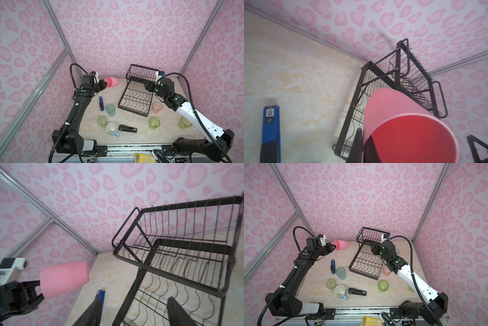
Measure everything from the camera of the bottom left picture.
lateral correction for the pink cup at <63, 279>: Left
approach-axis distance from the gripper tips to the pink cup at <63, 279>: 13 cm
